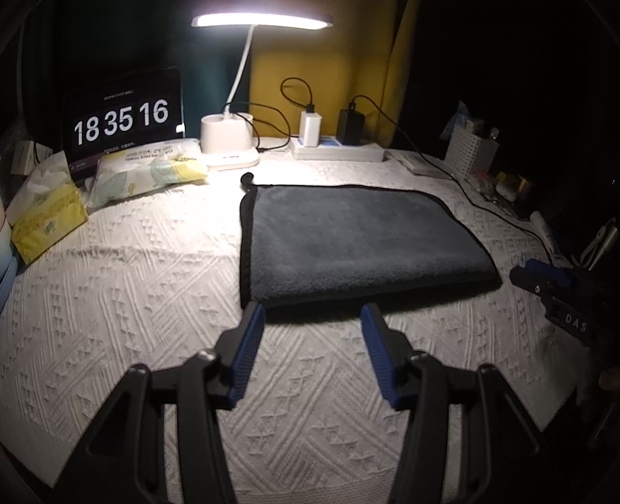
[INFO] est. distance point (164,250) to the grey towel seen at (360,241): 20.7 centimetres
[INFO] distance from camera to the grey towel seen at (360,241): 25.7 centimetres
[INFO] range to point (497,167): 51.6 centimetres
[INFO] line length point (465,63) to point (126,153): 74.9 centimetres
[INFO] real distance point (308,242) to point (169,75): 40.5 centimetres
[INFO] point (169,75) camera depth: 30.3 centimetres
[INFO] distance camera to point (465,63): 37.7 centimetres
